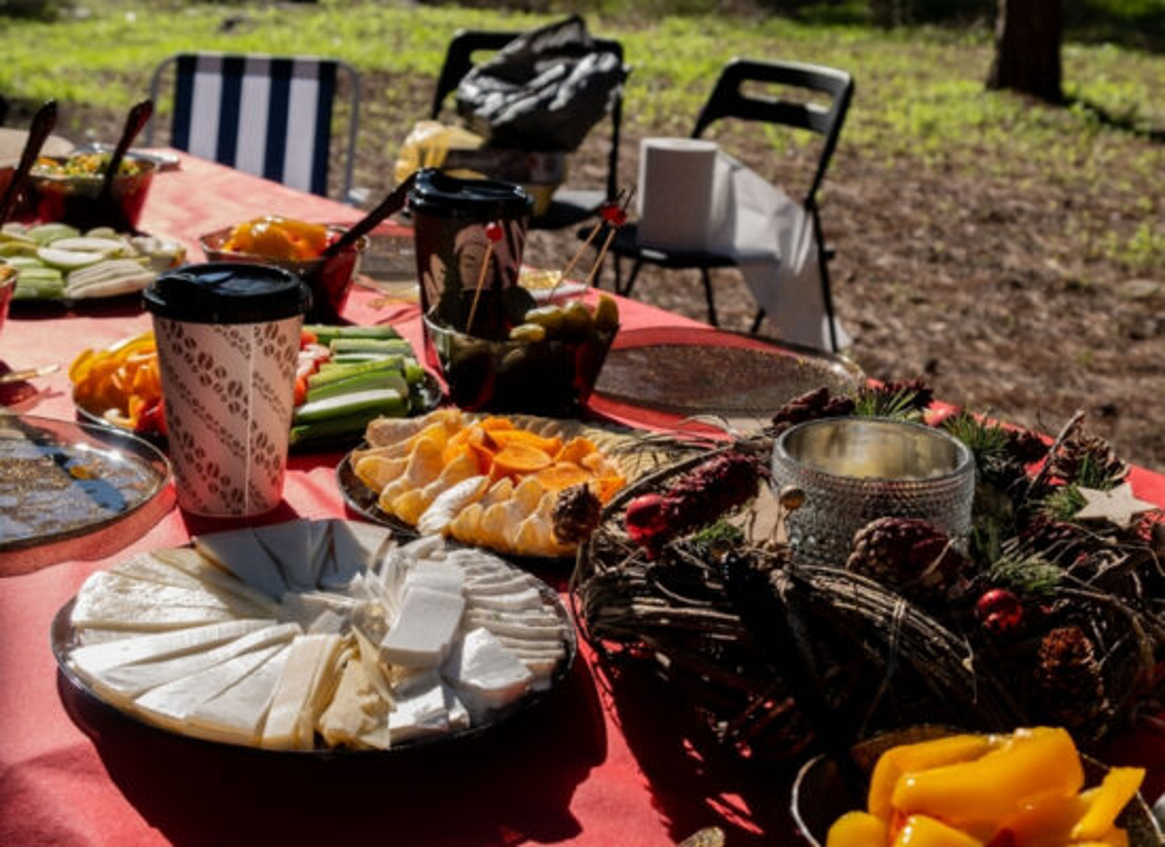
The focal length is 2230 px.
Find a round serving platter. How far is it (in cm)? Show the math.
Pixel: (496, 716)
Opposite edges: (68, 682), (547, 695)
Size in the image = √((547 − 68)² + (695 − 682)²) = 479 px
Actual size ≈ 23.7 cm
Distance = focal length × actual size ÷ size in the image = 2230 × 23.7 ÷ 479 = 110.3 cm
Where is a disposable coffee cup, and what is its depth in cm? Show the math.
Pixel: (227, 382)
Opposite edges: (225, 263), (229, 515)
Size in the image = √((229 − 225)² + (515 − 263)²) = 252 px
Actual size ≈ 14.5 cm
Distance = focal length × actual size ÷ size in the image = 2230 × 14.5 ÷ 252 = 128.3 cm
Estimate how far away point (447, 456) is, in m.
1.33
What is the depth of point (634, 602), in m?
1.09
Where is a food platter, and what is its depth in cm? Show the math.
Pixel: (284, 619)
Opposite edges: (56, 657), (564, 678)
Size in the image = √((564 − 56)² + (678 − 657)²) = 508 px
Actual size ≈ 25.0 cm
Distance = focal length × actual size ÷ size in the image = 2230 × 25.0 ÷ 508 = 109.7 cm
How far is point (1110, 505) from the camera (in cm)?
115.6
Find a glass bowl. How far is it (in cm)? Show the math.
Pixel: (869, 481)
Opposite edges: (774, 488), (973, 473)
Size in the image = √((973 − 774)² + (488 − 473)²) = 200 px
Actual size ≈ 10.0 cm
Distance = focal length × actual size ÷ size in the image = 2230 × 10.0 ÷ 200 = 111.5 cm
